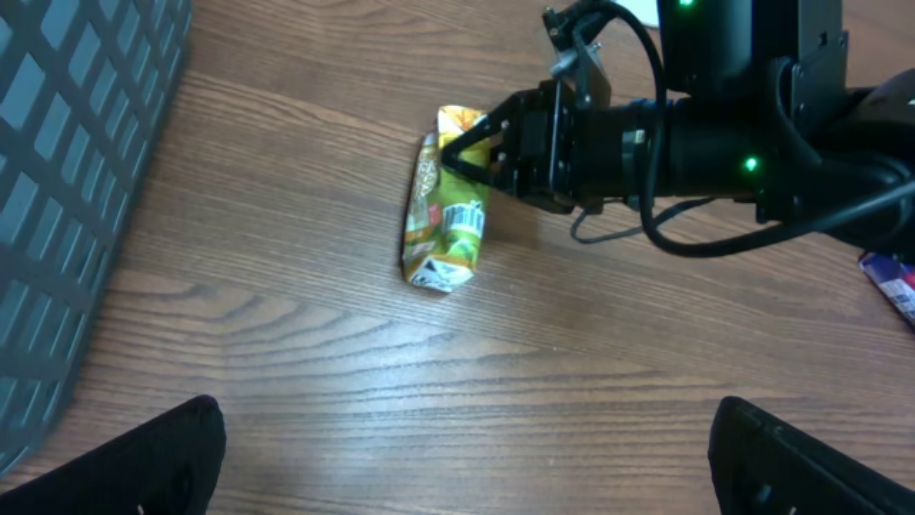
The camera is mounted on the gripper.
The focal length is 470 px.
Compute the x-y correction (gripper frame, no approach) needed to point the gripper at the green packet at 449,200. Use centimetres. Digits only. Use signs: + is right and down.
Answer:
-0.6, 3.4
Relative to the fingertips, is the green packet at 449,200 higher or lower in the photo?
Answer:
higher
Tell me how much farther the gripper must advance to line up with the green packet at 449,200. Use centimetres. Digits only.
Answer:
23.6
